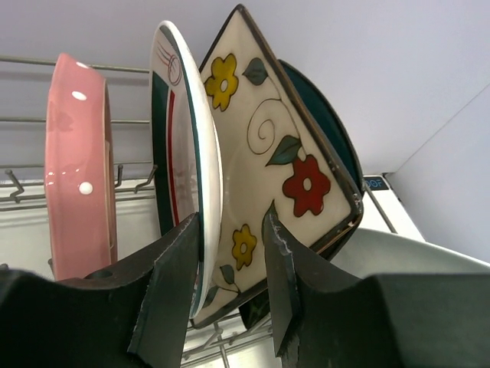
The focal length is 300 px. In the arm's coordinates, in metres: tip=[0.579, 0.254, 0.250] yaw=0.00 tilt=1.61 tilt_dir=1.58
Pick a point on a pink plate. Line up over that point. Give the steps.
Pink plate: at (79, 172)
Spot straight below the gripper: (227, 232)
Error right in the image ≈ -0.077 m
Error up in the image ≈ 0.015 m
Image right, in the arm's axes = (cos(yaw), sin(yaw)) = (cos(0.00), sin(0.00)) = (1.000, 0.000)
Image up, in the arm's axes = (-sin(yaw), cos(yaw)) = (0.000, 1.000)
Move = error right × image right + error up × image up = -0.077 × (1.000, 0.000) + 0.015 × (0.000, 1.000) = (-0.077, 0.015) m
New position = tip + move = (0.579, 0.254) + (-0.077, 0.015) = (0.502, 0.269) m
Length of the move = √((-0.077)² + 0.015²) = 0.078 m
Lined up before the move (within 0.02 m)? 0.078 ≥ 0.02, so no
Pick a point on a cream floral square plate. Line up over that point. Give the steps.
Cream floral square plate: at (279, 160)
Spot straight below the gripper: (227, 232)
Error right in the image ≈ 0.034 m
Error up in the image ≈ 0.066 m
Image right, in the arm's axes = (cos(yaw), sin(yaw)) = (cos(0.00), sin(0.00)) = (1.000, 0.000)
Image up, in the arm's axes = (-sin(yaw), cos(yaw)) = (0.000, 1.000)
Move = error right × image right + error up × image up = 0.034 × (1.000, 0.000) + 0.066 × (0.000, 1.000) = (0.034, 0.066) m
New position = tip + move = (0.579, 0.254) + (0.034, 0.066) = (0.613, 0.320) m
Length of the move = √(0.034² + 0.066²) = 0.074 m
Lined up before the move (within 0.02 m)? 0.074 ≥ 0.02, so no
